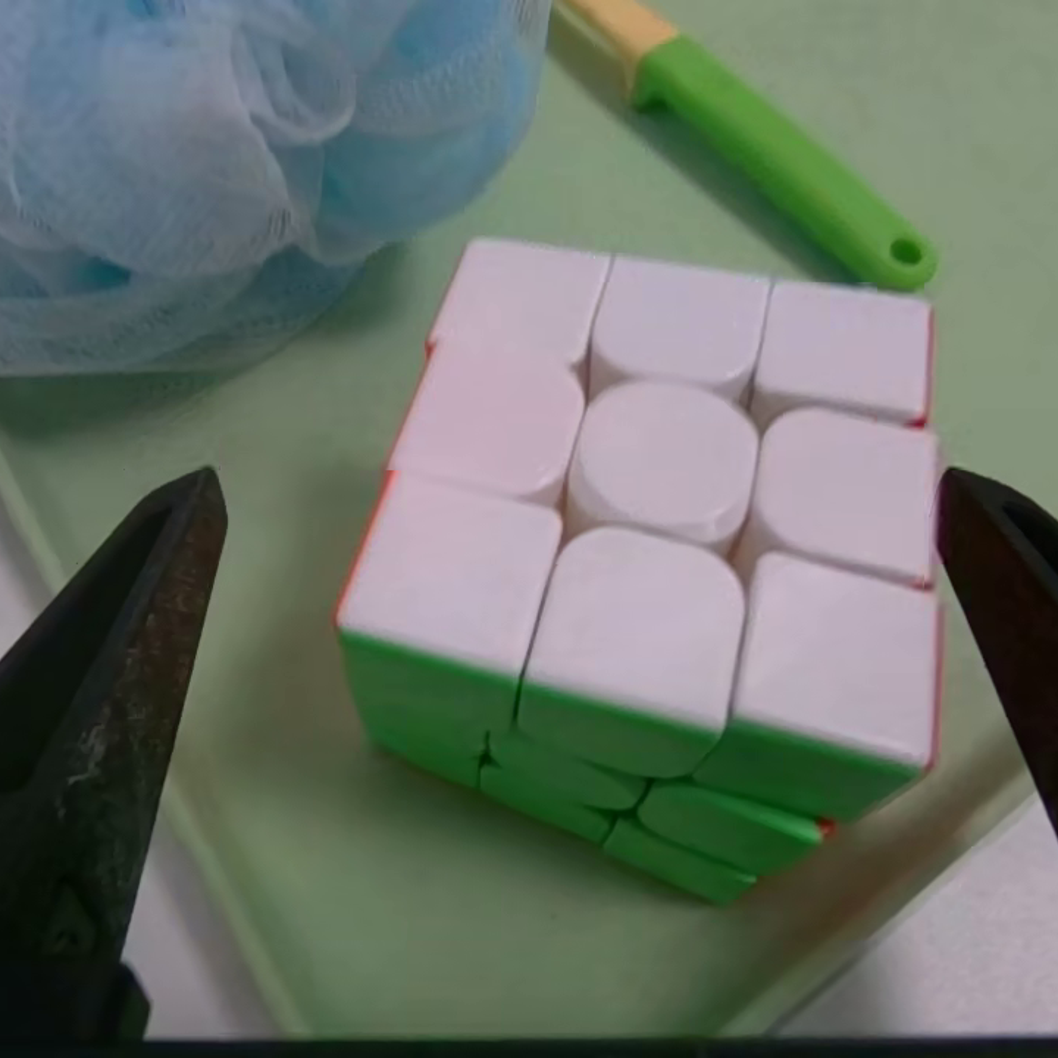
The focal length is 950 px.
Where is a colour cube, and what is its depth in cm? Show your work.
Pixel: (641, 604)
Opposite edges: (365, 537), (939, 615)
Size in the image = √((939 - 365)² + (615 - 537)²) = 579 px
Real size ≈ 5.6 cm
Depth = focal length × real size / size in the image = 950 × 5.6 / 579 = 9.2 cm
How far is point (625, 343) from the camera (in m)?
0.105
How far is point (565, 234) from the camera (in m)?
0.190
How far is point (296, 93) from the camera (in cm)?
11.7
